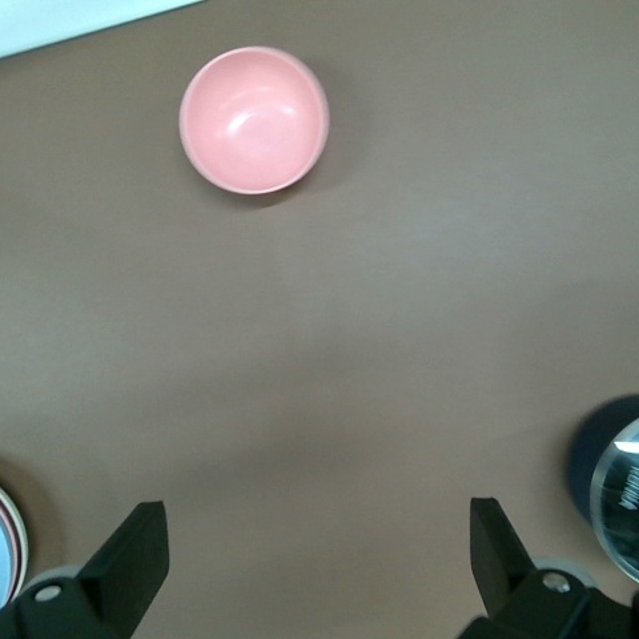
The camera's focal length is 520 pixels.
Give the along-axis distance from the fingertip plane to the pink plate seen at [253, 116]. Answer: 37.5 cm in the pointing direction.
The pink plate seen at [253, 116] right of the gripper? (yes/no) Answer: No.
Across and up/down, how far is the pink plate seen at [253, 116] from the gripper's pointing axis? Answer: Go 8.5 cm to the left and 22.2 cm up.
